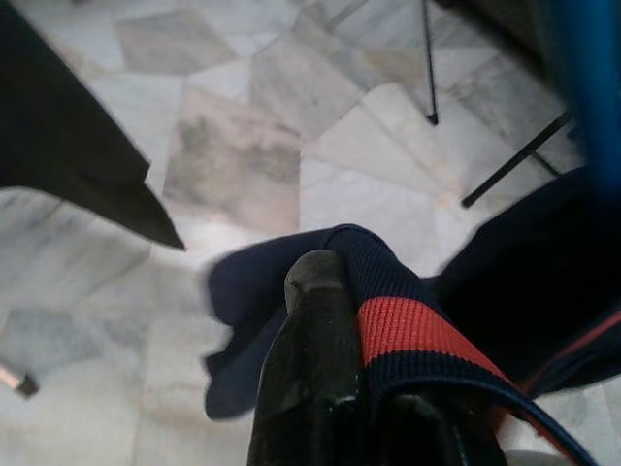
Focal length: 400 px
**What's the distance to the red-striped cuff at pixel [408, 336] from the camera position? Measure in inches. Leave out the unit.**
2.3

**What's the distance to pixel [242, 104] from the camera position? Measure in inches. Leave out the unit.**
41.1

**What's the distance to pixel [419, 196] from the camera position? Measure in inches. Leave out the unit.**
39.4

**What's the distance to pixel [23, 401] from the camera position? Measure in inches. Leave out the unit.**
28.0

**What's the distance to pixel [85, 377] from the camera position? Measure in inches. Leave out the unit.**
29.1

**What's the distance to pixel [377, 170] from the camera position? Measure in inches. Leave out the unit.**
40.0

